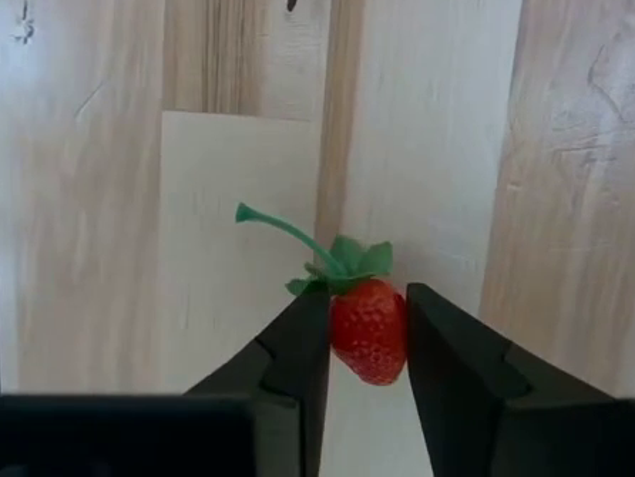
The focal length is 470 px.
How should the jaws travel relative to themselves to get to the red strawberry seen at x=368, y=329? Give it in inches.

0.0 left, 0.0 down, 0.4 back

